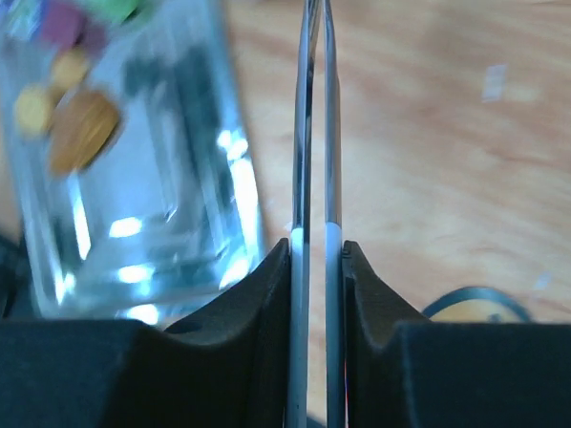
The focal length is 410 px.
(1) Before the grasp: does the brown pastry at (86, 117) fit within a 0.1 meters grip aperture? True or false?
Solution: true
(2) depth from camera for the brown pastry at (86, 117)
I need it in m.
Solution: The brown pastry at (86, 117) lies at roughly 0.365 meters from the camera.
